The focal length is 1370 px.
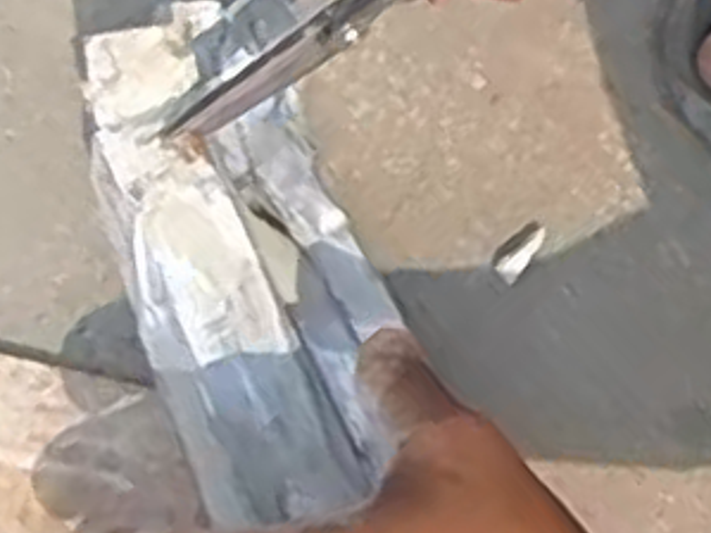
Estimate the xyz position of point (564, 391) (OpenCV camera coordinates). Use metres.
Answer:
(0.073, 0.044, 0.477)

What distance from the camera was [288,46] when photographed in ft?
1.363

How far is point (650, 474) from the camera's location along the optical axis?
0.468m

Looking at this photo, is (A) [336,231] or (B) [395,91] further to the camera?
(B) [395,91]

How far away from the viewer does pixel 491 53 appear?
1.737ft

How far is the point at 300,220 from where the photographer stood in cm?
47.3

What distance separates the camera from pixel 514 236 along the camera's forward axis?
50.0 centimetres

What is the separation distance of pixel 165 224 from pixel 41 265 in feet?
0.300

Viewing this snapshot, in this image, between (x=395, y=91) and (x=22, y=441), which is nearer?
(x=22, y=441)

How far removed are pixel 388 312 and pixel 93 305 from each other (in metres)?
0.111

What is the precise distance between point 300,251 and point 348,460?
87 mm

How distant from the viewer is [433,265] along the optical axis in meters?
0.498

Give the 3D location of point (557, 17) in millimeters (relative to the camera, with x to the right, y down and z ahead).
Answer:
(79, -97, 531)

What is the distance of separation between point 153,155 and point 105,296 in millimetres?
85

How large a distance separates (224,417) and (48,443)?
0.077 metres

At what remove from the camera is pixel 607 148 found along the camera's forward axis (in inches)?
20.24

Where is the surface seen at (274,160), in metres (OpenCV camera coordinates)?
(-0.028, -0.037, 0.483)

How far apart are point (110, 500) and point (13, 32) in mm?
192

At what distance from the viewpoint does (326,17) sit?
413 mm

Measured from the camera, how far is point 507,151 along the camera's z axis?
1.690 ft
